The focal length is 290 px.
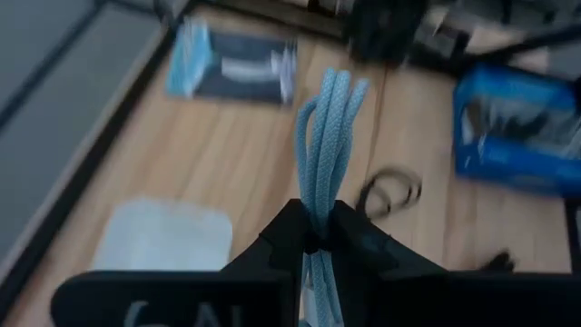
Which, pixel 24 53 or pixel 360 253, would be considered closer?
pixel 360 253

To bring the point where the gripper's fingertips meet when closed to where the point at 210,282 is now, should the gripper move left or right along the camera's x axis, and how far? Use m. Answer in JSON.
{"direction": "left", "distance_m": 0.020}

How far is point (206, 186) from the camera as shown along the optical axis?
1.427ft

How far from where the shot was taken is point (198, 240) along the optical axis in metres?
0.354

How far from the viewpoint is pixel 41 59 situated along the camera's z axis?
152.9 centimetres

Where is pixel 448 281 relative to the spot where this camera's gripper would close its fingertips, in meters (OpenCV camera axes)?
(0.011, -0.004, -0.071)

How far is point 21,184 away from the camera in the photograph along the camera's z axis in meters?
1.269

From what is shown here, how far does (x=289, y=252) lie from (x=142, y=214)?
1.093ft

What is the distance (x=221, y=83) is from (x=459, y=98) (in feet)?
1.403

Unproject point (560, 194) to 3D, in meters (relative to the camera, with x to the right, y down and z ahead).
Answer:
(0.443, 0.047, 0.480)

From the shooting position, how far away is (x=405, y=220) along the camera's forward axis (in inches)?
17.65

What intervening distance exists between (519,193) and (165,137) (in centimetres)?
58.9

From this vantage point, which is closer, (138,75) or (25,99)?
(138,75)

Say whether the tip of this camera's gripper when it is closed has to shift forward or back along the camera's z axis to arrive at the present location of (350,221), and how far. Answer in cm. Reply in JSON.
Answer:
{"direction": "back", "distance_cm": 2.4}

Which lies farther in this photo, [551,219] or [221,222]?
[551,219]

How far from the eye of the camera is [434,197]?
47.0cm

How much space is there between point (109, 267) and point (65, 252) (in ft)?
0.357

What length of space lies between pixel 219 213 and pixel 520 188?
0.488 meters

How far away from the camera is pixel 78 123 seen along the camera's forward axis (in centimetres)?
141.0

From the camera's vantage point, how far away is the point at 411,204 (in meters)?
0.460

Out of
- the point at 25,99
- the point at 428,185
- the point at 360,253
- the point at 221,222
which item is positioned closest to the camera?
the point at 360,253

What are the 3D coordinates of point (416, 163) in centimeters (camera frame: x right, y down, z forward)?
(20.7, -0.4, 49.1)

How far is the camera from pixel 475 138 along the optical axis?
0.459m

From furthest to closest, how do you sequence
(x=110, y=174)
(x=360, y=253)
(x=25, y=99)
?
(x=25, y=99)
(x=110, y=174)
(x=360, y=253)

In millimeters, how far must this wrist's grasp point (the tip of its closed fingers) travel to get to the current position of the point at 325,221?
11

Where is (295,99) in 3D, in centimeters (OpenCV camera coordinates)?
(0.5, -11.7, 51.6)

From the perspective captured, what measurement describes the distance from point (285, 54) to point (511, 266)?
50.5 cm
